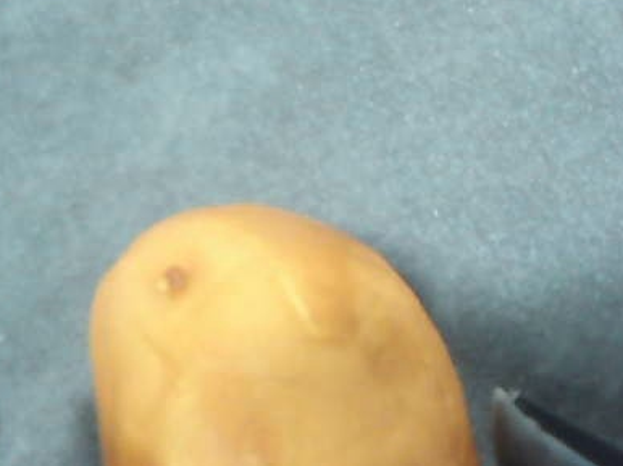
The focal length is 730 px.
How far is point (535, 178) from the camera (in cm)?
17.4
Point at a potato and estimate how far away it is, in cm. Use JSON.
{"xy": [284, 432], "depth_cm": 10.9}
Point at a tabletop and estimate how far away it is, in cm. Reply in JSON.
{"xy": [212, 44], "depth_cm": 18.6}
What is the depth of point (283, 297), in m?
0.12
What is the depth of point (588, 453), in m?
0.11
